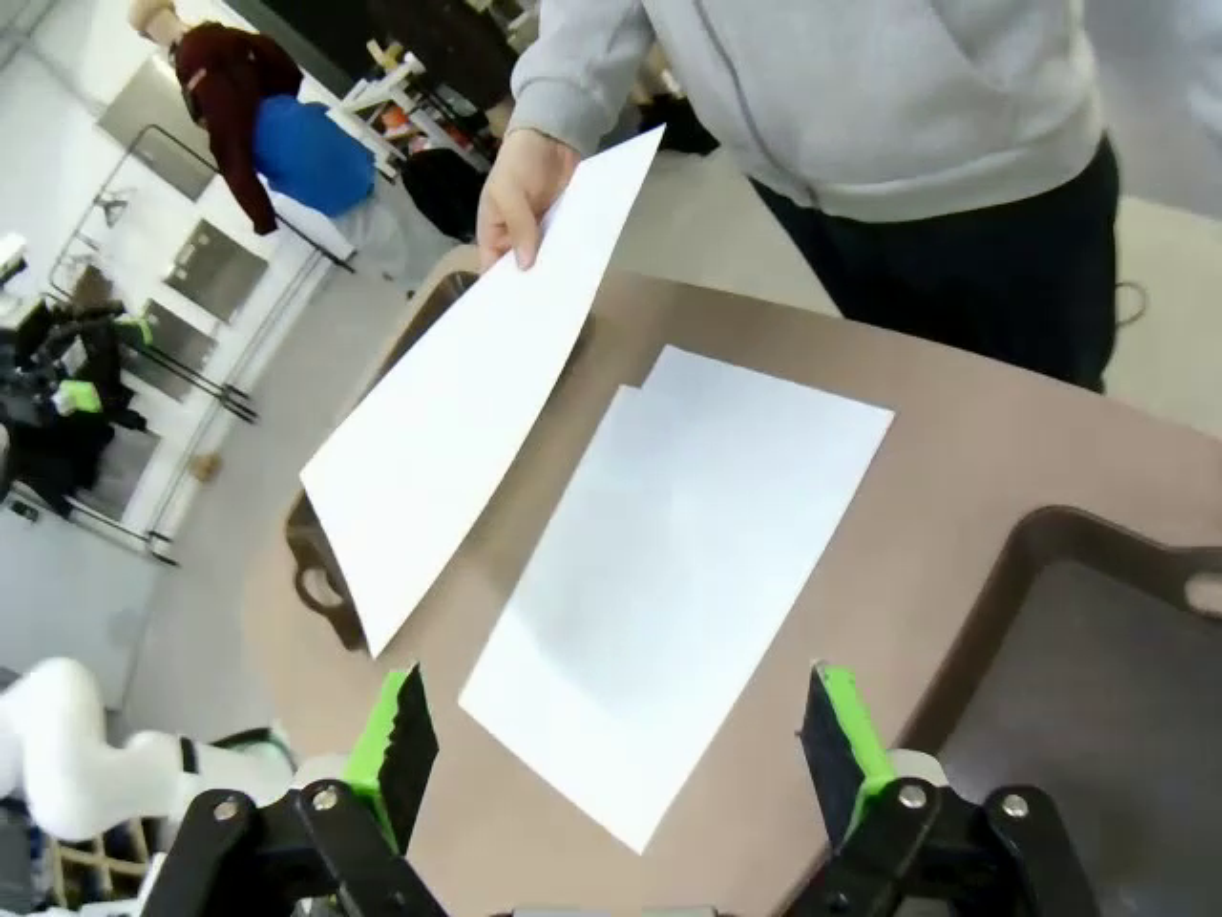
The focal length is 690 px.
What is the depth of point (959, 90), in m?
0.337
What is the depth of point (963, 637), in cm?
30.6
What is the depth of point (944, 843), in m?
0.085
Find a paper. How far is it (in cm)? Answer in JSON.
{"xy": [715, 482], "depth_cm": 47.5}
